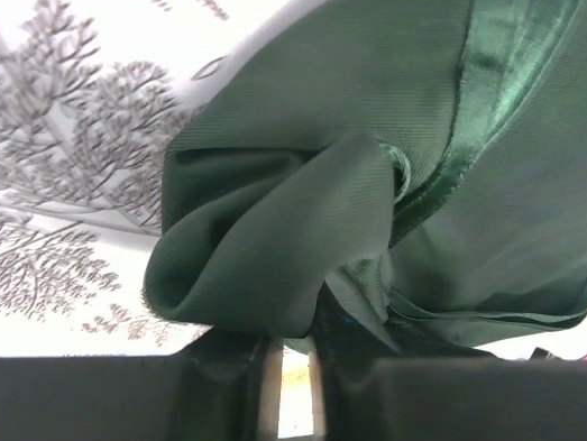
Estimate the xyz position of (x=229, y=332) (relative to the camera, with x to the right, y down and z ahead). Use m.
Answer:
(-0.013, 0.023, 0.090)

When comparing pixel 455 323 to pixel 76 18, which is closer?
pixel 76 18

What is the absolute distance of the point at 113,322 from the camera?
0.506 ft

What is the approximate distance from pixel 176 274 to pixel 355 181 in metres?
0.049

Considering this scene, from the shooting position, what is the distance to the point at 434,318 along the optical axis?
0.702 feet

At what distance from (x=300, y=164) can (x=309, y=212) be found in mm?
18

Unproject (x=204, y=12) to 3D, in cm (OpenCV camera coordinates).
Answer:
(-1.7, -3.9, 8.3)

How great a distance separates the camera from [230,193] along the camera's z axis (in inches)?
4.35

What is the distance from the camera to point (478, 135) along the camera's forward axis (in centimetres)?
12.4

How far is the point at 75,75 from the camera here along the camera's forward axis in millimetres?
85

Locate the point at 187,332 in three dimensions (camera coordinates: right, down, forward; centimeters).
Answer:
(-4.2, 4.5, 17.5)

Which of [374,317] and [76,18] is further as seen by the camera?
[374,317]

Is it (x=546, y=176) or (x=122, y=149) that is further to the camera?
(x=546, y=176)

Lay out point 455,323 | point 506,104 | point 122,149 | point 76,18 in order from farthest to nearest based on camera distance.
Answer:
point 455,323 > point 506,104 > point 122,149 > point 76,18

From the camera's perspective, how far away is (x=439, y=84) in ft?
0.358

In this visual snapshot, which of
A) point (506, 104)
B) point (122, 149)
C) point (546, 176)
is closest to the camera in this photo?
point (122, 149)

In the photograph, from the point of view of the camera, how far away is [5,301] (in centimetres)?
13.0

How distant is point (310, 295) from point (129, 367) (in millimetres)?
76

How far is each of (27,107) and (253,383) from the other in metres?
0.069

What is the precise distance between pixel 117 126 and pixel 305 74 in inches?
1.67

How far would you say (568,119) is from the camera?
13.8 centimetres

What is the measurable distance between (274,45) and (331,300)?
0.062m

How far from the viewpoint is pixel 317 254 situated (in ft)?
0.332
